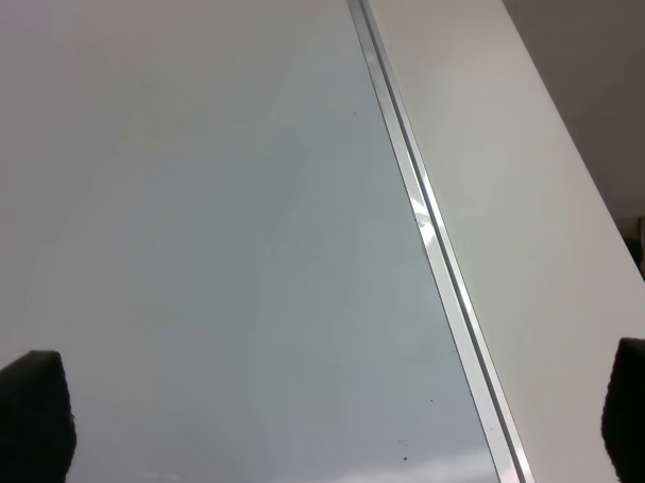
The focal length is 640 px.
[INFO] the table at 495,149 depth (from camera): 48.5 centimeters
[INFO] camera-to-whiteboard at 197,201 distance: 45.0 centimeters
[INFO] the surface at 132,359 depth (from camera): 38.0 centimeters
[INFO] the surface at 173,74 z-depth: 52.8 centimeters
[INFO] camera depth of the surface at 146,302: 40.3 centimeters
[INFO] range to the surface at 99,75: 52.7 centimeters
